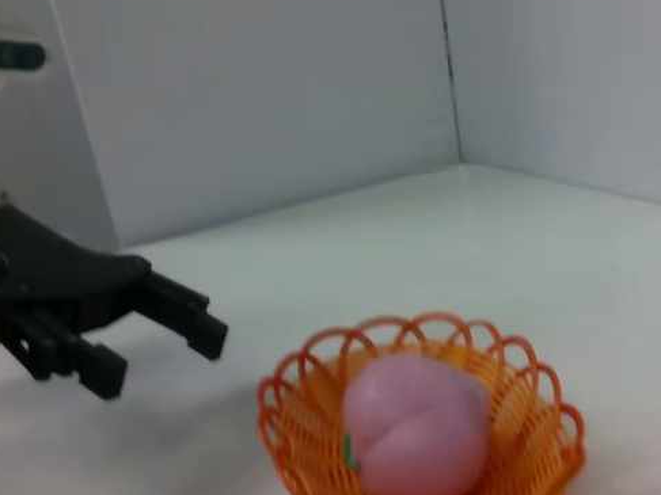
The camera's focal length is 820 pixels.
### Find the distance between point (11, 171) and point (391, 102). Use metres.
0.449

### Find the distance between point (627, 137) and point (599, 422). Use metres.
0.380

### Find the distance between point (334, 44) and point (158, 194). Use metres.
0.244

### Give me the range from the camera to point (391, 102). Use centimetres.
91.2

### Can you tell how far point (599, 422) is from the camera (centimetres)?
38.5

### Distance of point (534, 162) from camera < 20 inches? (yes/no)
No

